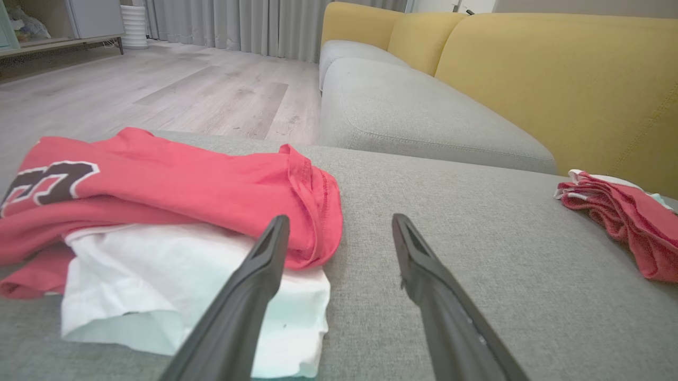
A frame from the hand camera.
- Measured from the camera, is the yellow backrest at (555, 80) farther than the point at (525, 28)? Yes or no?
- No.
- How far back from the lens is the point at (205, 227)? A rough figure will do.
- Roughly 14 centimetres.
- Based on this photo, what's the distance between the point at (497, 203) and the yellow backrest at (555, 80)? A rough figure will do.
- My estimate is 72 centimetres.
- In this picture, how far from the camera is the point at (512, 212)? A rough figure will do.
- The camera is 26 centimetres from the point at (512, 212).
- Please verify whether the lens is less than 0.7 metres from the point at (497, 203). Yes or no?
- Yes.
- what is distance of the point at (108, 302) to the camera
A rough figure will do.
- That's 11 centimetres.
